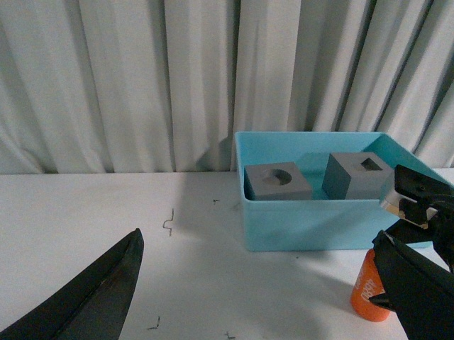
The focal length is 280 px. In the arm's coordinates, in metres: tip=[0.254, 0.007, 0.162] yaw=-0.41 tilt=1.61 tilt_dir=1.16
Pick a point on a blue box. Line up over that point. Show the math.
Blue box: pixel (312, 220)
Going straight down, the gripper lands: below the image
Error right in the image ≈ 0.118 m
Error up in the image ≈ 0.239 m
Image right, in the arm's axes = (cos(yaw), sin(yaw)) = (cos(-0.41), sin(-0.41)) = (0.917, -0.399)
Image up, in the arm's axes = (-sin(yaw), cos(yaw)) = (0.399, 0.917)
Move = error right × image right + error up × image up = 0.118 × (0.917, -0.399) + 0.239 × (0.399, 0.917) = (0.204, 0.172) m
New position = tip + move = (0.254, 0.007) + (0.204, 0.172) = (0.458, 0.179) m
Length of the move = √(0.204² + 0.172²) = 0.267 m
Lined up to begin with (within 0.02 m)? 0.267 ≥ 0.02, so no
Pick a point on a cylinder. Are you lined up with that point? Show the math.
Cylinder: pixel (368, 293)
Going straight down, the gripper lands: below the image
Error right in the image ≈ 0.163 m
Error up in the image ≈ 0.142 m
Image right, in the arm's axes = (cos(yaw), sin(yaw)) = (cos(-0.41), sin(-0.41)) = (0.917, -0.399)
Image up, in the arm's axes = (-sin(yaw), cos(yaw)) = (0.399, 0.917)
Move = error right × image right + error up × image up = 0.163 × (0.917, -0.399) + 0.142 × (0.399, 0.917) = (0.206, 0.065) m
New position = tip + move = (0.254, 0.007) + (0.206, 0.065) = (0.460, 0.072) m
Length of the move = √(0.206² + 0.065²) = 0.216 m
Lined up (within 0.02 m)? 0.216 ≥ 0.02, so no
